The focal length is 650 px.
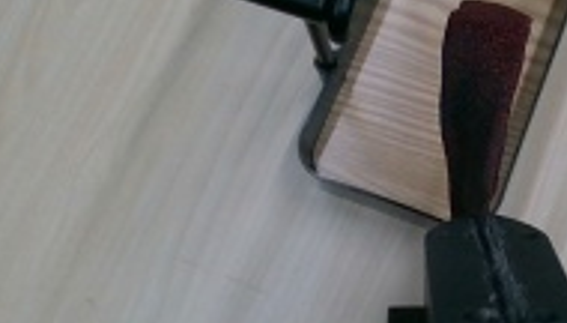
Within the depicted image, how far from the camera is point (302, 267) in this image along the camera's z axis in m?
0.32

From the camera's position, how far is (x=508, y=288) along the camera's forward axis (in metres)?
0.09

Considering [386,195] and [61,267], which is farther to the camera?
[61,267]

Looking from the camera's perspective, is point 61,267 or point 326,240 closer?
point 326,240

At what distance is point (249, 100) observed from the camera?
0.36 m

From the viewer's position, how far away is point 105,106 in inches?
14.92

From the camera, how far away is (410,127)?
0.32 m

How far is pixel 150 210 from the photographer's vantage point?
13.89 inches

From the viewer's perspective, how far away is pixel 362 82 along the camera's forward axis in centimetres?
33.6

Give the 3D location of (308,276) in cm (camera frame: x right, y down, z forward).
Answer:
(1.3, 5.7, 32.1)

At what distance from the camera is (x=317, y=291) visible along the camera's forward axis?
31.7 centimetres

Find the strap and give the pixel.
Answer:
[478, 97]

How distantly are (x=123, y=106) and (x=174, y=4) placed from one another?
0.06m

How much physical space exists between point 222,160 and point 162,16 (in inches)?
3.62

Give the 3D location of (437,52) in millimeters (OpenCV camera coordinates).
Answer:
(79, -56, 331)

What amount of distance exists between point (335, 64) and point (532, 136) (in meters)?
0.10

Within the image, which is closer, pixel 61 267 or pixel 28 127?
pixel 61 267

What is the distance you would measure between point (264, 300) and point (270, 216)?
0.04 meters
